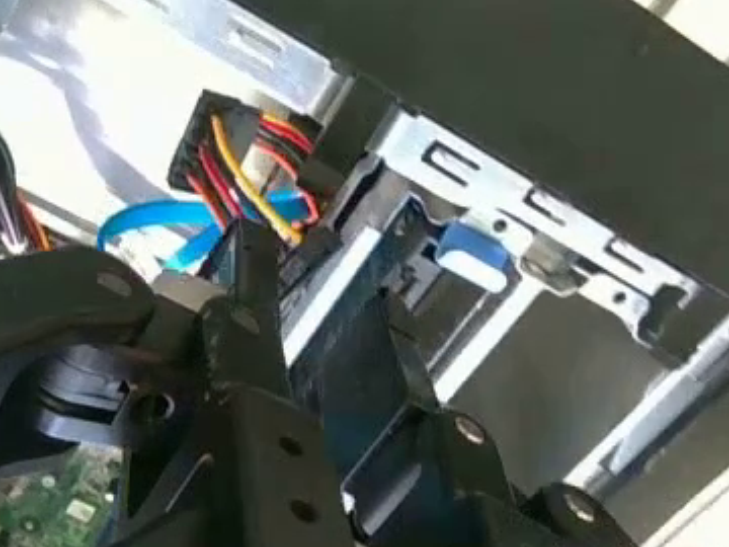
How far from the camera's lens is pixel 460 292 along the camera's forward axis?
0.664 feet

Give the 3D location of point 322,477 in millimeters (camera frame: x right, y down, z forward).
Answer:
(-5, 23, 90)

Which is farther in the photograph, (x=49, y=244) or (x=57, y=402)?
(x=49, y=244)

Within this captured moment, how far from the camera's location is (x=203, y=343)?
0.110 meters

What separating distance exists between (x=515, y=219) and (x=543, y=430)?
0.087m

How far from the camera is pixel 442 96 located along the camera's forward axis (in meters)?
0.160

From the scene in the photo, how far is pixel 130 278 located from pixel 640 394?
0.142 metres

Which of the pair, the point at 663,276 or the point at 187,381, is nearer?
the point at 187,381

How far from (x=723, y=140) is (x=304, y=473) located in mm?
121

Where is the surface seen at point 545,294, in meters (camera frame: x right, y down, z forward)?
(0.066, 0.008, 0.309)

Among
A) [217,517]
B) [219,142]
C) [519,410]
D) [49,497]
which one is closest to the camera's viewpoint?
[217,517]

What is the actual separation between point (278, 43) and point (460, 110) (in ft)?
0.123

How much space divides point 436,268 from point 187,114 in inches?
6.79

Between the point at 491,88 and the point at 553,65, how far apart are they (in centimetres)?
1.2

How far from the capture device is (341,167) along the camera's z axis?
169 mm

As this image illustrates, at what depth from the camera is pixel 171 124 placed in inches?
13.08

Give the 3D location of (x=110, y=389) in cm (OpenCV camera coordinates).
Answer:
(-3.4, 1.5, 10.3)

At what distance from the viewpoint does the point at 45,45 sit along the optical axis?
313 mm

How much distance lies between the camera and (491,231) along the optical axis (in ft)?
0.625

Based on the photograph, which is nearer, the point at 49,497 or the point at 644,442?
the point at 644,442

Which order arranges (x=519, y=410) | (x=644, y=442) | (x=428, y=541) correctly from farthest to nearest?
(x=519, y=410) → (x=644, y=442) → (x=428, y=541)

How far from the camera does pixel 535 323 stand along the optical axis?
0.997 ft

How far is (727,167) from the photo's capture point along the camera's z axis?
17.2 cm
